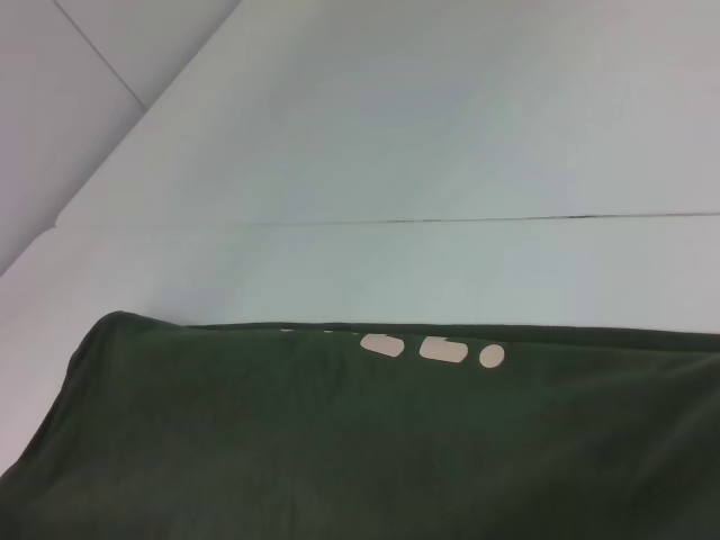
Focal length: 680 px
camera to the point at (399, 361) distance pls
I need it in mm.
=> 374 mm.
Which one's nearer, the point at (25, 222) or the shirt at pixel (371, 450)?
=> The shirt at pixel (371, 450).
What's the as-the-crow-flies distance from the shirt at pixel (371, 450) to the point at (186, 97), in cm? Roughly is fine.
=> 73 cm.
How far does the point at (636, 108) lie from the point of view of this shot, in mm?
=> 458 mm.
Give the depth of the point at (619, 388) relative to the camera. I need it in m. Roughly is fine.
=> 0.29 m.
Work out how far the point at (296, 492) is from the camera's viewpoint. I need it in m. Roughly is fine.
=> 0.34 m.
